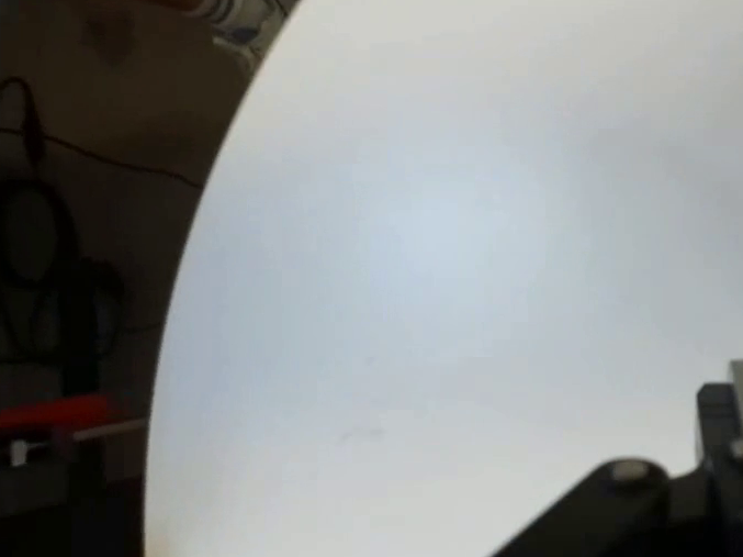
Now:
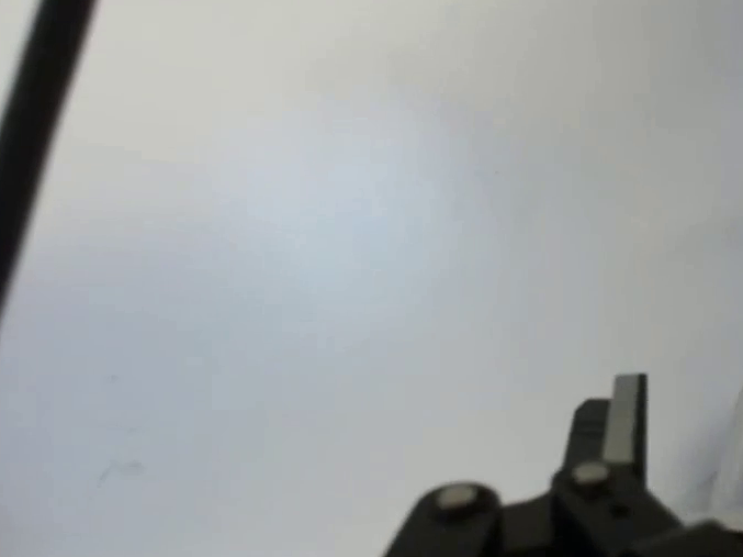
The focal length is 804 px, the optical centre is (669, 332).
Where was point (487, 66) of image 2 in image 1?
out of view
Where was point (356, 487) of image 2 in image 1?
[588, 473]
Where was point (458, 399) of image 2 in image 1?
[690, 414]
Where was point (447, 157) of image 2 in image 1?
[714, 230]
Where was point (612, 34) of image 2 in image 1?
out of view
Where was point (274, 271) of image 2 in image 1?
[551, 296]
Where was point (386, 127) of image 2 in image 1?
[668, 201]
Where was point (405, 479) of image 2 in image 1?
hidden
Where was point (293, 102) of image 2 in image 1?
[593, 171]
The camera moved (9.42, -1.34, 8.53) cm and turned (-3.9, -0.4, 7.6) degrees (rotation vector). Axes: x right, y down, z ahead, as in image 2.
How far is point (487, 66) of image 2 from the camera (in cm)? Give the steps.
In image 1: out of view, so can't triangulate
Depth ≈ 27.5 cm
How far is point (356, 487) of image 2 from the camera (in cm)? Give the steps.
In image 1: (588, 473)
Lens distortion: small
Corrected for the turn = (588, 473) rotated by (3.9, 0.4, -7.6) degrees = (610, 426)
Disparity in x = 610 - 356 = 254 px
Pixels from centre = 610 - 669 = -59 px
Depth = (focal length * move right - pixels from centre * move ahead) / disparity = (804 * 9.42 - (-59) * 8.53) / 254 = (7573.68 - (-503.27)) / 254 = 8076.95 / 254 = 31.8 cm
